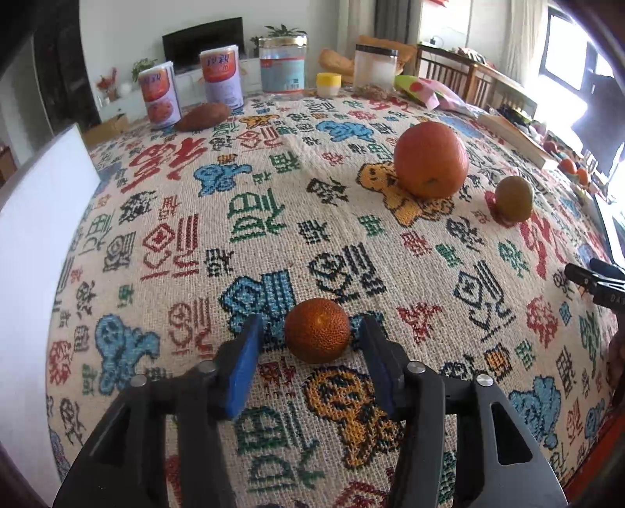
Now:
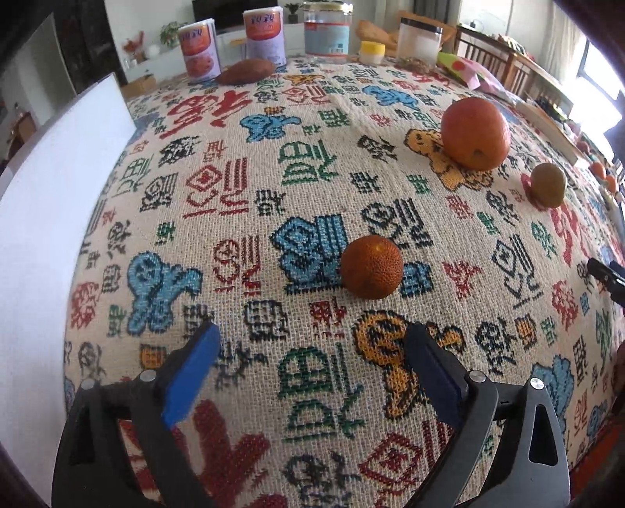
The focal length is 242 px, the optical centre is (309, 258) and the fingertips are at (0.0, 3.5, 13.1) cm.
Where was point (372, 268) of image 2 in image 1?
[314, 341]
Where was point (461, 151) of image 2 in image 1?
[415, 182]
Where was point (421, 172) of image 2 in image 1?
[374, 211]
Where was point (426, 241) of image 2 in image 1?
[378, 288]
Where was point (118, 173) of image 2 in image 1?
[84, 229]
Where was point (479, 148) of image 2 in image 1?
[434, 176]
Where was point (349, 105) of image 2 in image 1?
[301, 145]
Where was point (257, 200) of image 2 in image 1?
[206, 260]
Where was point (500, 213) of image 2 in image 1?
[462, 241]
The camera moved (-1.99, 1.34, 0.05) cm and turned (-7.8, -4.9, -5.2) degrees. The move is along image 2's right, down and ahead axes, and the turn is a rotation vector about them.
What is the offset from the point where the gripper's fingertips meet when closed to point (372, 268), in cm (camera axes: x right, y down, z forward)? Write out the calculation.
In image 1: (314, 341)
Lens distortion: small
Without the rotation = (314, 341) rotated by (7.8, 4.9, 5.2) degrees = (328, 307)
Disparity in x = 328 - 372 = -44 px
Pixels from centre = 328 - 309 = 19 px
Depth = (focal length · move right - pixels from centre · move ahead) / disparity = (242 · (-1.99) - 19 · 0.05) / (-44) = (-481.58 - 0.95) / (-44) = -482.53 / (-44) = 11.0 cm
Right of the camera = (x - centre x) · depth / focal length = (372 - 309) · 11.0 / 242 = 2.9 cm
Down from the camera = (y - centre y) · depth / focal length = (268 - 258) · 11.0 / 242 = 0.5 cm
From the fingertips = (right, down, depth) - fingertips = (2.9, 0.5, 11.0) - (0.0, 3.5, 13.1) = (2.9, -3.0, -2.1) cm
Between the fingers? no
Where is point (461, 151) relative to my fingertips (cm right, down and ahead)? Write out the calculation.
In image 1: (415, 182)
Lens distortion: too large to triangulate
Estimated depth ≈ 15.5 cm
Right of the camera ≈ 12.5 cm
Down from the camera ≈ -8.8 cm
From the fingertips = (right, down, depth) - fingertips = (12.5, -8.8, 15.5) - (0.0, 3.5, 13.1) = (12.5, -12.3, 2.4) cm
Between the fingers? no
